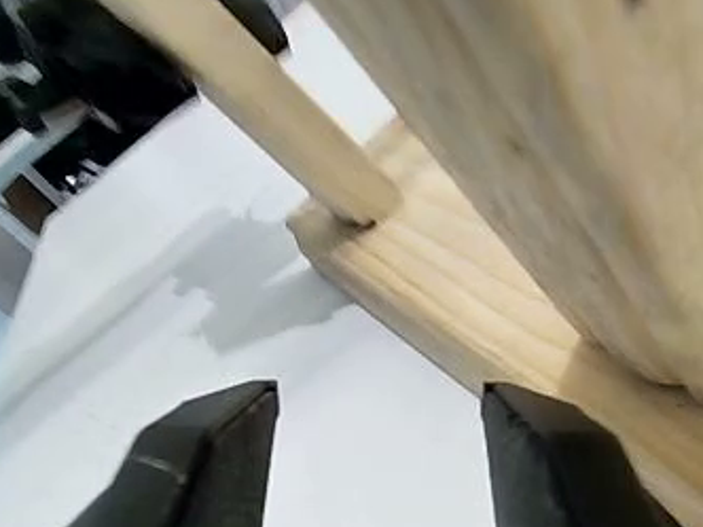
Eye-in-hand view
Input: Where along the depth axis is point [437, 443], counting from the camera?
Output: 0.190 m.
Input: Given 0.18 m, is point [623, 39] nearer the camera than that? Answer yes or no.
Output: Yes.
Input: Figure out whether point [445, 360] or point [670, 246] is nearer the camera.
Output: Point [670, 246].
